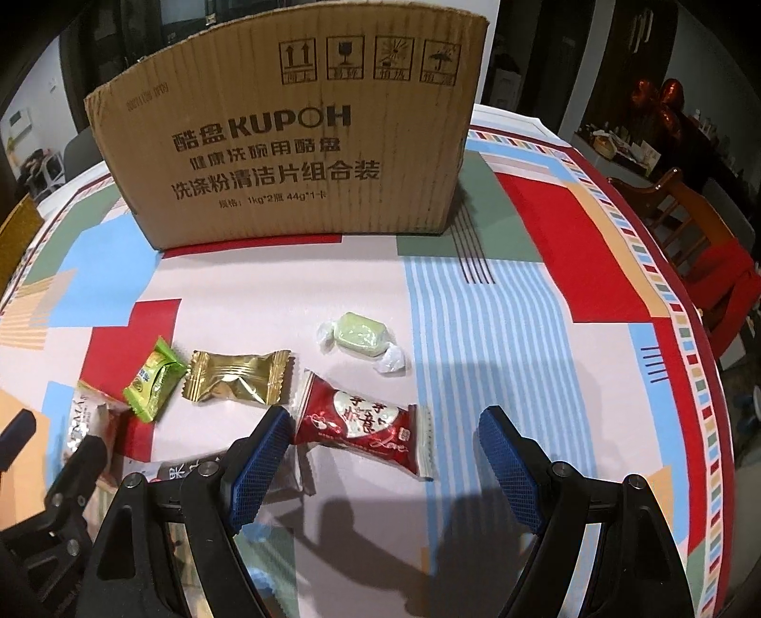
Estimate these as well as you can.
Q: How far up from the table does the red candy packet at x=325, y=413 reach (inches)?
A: 0.7
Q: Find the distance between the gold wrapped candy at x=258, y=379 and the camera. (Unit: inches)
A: 5.1
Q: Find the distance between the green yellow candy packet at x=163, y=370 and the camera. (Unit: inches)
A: 4.8
